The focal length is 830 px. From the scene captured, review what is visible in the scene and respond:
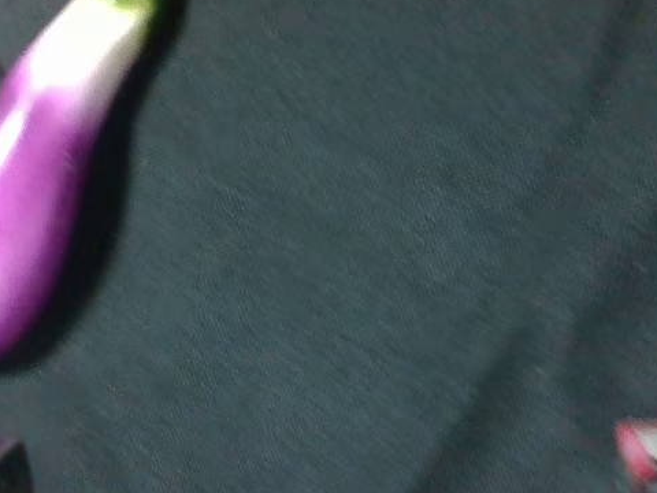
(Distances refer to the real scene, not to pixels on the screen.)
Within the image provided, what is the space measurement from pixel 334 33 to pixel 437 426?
0.542 feet

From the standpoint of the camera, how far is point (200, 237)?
0.358m

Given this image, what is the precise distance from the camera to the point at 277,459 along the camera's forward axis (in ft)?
1.166

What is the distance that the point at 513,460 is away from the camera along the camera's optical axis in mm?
335

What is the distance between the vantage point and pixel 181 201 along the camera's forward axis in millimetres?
359

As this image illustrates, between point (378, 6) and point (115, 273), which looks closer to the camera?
point (378, 6)

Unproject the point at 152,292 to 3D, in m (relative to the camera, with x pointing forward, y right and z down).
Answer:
(0.363, -0.077, 0.020)

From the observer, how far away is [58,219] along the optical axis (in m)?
0.341

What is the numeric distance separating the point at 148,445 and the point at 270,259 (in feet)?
0.330

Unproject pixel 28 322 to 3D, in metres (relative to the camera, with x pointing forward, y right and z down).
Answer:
(0.356, -0.128, 0.032)

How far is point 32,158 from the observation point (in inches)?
13.04

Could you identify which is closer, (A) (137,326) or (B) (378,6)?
(B) (378,6)

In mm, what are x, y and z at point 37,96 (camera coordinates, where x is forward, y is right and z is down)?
(333, -114, -59)

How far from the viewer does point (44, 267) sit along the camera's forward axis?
345 mm

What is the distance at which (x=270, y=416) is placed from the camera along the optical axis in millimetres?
355

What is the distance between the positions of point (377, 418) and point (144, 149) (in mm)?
151

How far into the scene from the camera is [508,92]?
1.077 feet

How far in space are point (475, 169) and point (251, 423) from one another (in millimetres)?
143

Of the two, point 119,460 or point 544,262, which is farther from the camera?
point 119,460

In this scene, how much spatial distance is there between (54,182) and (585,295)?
21.4cm

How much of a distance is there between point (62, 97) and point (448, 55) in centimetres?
15.4
